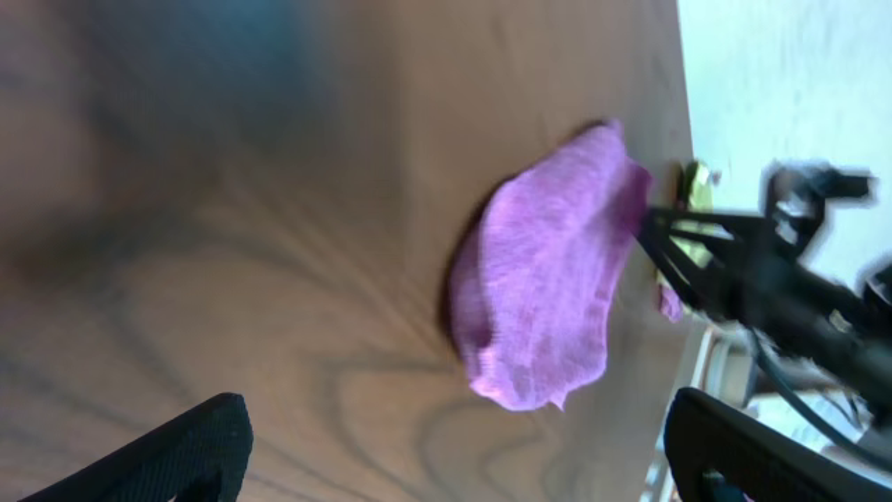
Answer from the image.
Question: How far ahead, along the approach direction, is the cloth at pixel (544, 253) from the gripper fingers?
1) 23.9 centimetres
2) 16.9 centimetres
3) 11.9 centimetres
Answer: 1

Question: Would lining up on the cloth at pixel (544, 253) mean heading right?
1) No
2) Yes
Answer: 2

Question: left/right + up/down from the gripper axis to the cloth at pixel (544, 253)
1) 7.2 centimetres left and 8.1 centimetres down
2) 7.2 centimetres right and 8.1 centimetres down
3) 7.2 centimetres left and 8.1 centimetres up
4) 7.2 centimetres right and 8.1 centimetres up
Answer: 2

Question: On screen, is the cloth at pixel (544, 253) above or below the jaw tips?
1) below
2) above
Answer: 2

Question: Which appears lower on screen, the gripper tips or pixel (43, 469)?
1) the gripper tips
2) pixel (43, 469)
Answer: 2

